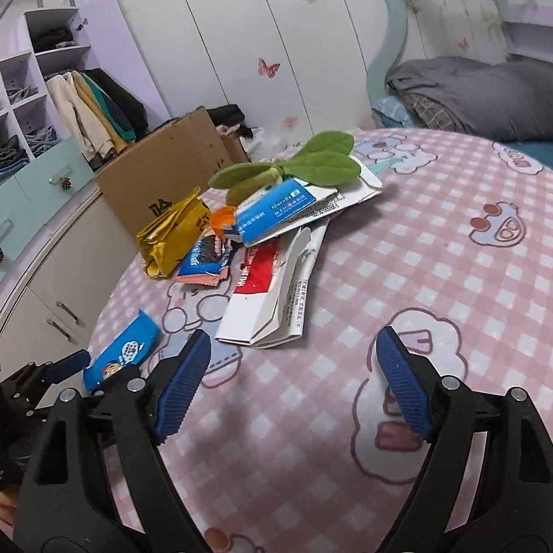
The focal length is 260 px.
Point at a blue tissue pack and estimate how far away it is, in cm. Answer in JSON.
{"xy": [286, 198], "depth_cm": 18.8}
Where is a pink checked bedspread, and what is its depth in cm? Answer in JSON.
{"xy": [494, 269], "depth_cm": 13.5}
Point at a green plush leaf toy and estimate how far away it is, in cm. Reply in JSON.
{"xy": [324, 162], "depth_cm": 19.8}
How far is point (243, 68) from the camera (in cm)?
109.9
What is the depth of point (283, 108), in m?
1.271
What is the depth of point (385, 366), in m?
0.102
